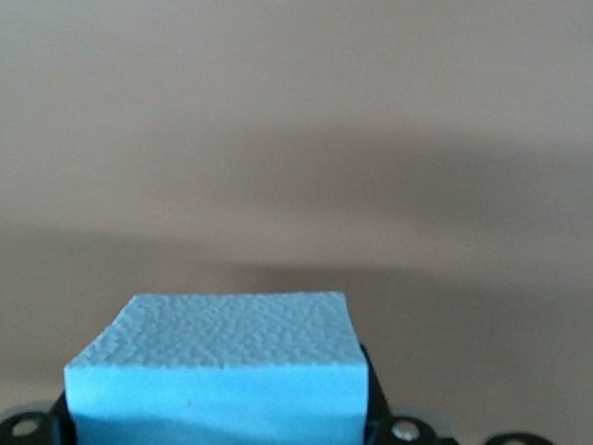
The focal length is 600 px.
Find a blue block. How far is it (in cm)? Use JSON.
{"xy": [218, 406], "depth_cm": 11.7}
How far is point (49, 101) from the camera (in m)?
0.222
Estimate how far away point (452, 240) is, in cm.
22.9
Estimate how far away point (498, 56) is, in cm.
21.8
